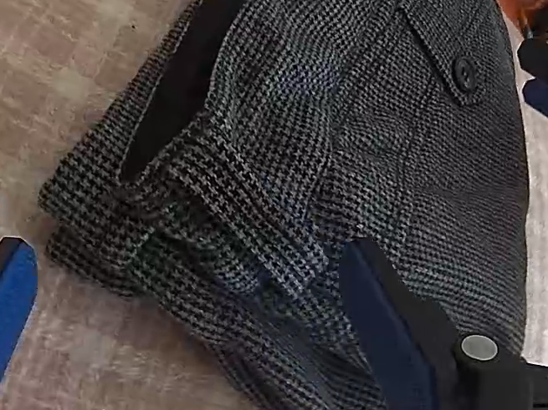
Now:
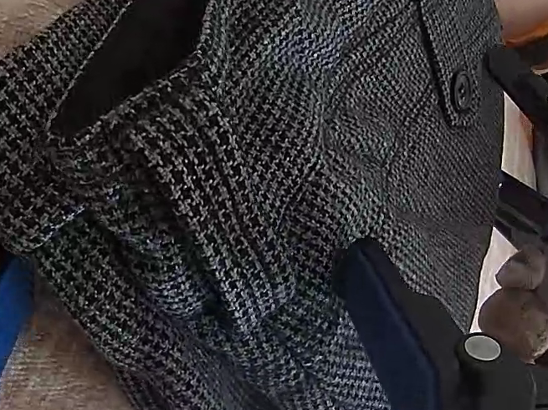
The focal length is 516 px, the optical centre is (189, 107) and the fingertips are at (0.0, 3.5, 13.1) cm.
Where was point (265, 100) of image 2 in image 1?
[277, 125]
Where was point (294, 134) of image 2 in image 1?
[304, 144]
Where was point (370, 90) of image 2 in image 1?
[376, 95]
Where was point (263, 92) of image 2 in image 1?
[274, 119]
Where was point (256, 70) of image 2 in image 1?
[265, 104]
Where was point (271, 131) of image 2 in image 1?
[286, 146]
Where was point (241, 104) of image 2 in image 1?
[259, 132]
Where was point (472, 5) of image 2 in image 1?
out of view
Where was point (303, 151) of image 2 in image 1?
[313, 155]
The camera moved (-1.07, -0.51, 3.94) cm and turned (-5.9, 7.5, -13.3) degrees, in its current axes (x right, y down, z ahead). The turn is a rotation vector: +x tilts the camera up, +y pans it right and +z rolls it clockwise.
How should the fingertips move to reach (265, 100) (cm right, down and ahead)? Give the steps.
Match in image 1: (277, 125)
Lens distortion: small
With the camera's turn undone = (277, 125) rotated by (5.9, -7.5, 13.3) degrees = (209, 84)
Shift in x = 209 - 265 = -56 px
Pixels from centre = 209 - 189 = 20 px
Depth = (focal length × move right - pixels from centre × move ahead) / shift = (516 × (-1.07) - 20 × 3.94) / (-56) = (-552.12 - 78.8) / (-56) = -630.92 / (-56) = 11.3 cm
Right of the camera = (x - centre x) × depth / focal length = (265 - 189) × 11.3 / 516 = 1.7 cm
Down from the camera = (y - centre y) × depth / focal length = (100 - 107) × 11.3 / 516 = -0.2 cm
Offset = (right, down, depth) - fingertips = (1.7, -0.2, 11.3) - (0.0, 3.5, 13.1) = (1.7, -3.7, -1.8) cm
Is that point where the fingertips would close? no
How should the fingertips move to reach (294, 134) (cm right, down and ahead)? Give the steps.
Match in image 1: (304, 144)
Lens distortion: small
With the camera's turn undone = (304, 144) rotated by (5.9, -7.5, 13.3) degrees = (230, 108)
Shift in x = 230 - 294 = -64 px
Pixels from centre = 230 - 189 = 41 px
Depth = (focal length × move right - pixels from centre × move ahead) / shift = (516 × (-1.07) - 41 × 3.94) / (-64) = (-552.12 - 161.54) / (-64) = -713.66 / (-64) = 11.2 cm
Right of the camera = (x - centre x) × depth / focal length = (294 - 189) × 11.2 / 516 = 2.3 cm
Down from the camera = (y - centre y) × depth / focal length = (134 - 107) × 11.2 / 516 = 0.6 cm
Offset = (right, down, depth) - fingertips = (2.3, 0.6, 11.2) - (0.0, 3.5, 13.1) = (2.3, -2.9, -1.9) cm
Is that point where the fingertips would close? no
